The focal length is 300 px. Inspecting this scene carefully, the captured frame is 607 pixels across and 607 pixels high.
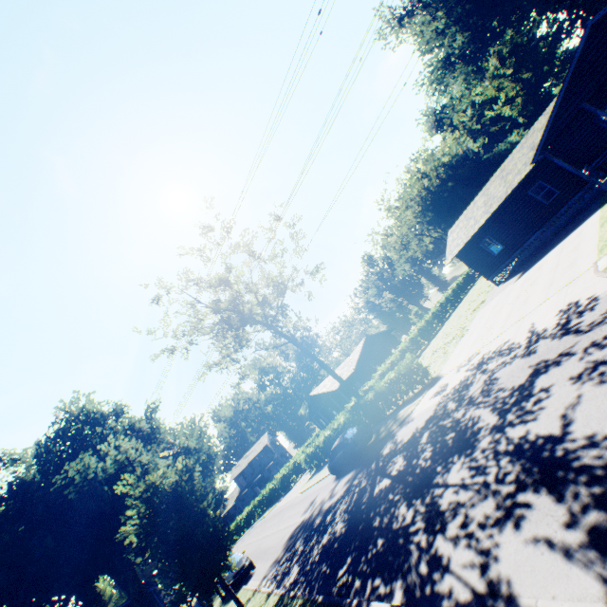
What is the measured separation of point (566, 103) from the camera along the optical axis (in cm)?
1600

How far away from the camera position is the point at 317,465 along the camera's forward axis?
107ft

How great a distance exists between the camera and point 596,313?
27.3ft

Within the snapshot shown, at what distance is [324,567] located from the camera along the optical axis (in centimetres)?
1051

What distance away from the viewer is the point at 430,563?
242 inches

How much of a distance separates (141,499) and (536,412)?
47.6 ft

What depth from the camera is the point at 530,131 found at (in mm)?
24422

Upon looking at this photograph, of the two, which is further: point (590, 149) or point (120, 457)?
point (120, 457)

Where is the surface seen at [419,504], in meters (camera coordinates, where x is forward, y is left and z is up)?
(8.37, -3.20, -5.53)

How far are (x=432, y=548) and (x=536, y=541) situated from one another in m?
2.63

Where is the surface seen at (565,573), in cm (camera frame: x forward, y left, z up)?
(387, -335, -344)

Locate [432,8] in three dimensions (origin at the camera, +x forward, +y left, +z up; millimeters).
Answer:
(34250, -14503, 33340)

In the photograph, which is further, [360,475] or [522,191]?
[522,191]

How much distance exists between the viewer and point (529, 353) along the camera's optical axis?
993 cm

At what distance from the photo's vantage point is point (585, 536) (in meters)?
4.02

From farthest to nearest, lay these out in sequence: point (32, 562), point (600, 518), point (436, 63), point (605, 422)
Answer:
point (436, 63)
point (32, 562)
point (605, 422)
point (600, 518)

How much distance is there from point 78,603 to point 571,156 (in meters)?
52.0

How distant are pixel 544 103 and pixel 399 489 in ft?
225

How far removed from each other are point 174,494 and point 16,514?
26.1 metres

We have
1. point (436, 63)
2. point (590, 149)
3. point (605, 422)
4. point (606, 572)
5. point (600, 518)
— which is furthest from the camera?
point (436, 63)

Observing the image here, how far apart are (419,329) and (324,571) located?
110ft

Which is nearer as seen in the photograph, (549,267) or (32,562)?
(549,267)

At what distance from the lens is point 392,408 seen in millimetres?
21672
